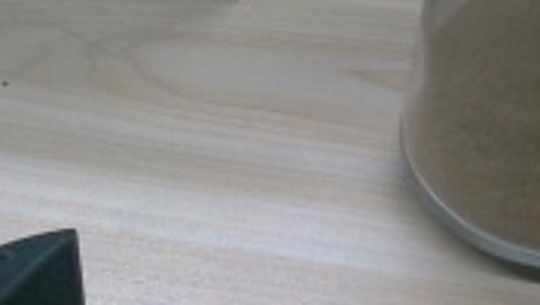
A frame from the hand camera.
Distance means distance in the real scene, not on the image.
The segment joining pixel (392, 19) and pixel (385, 285) has a length of 7.4 cm.
The distance between the lens and pixel (343, 193) is 11.8 cm.
From the lens, pixel (392, 19) is about 15.5 cm away.
By my estimate, pixel (184, 99) is 14.1 cm from the camera.
Along the camera's viewing axis, pixel (35, 111) is 14.2 cm out.
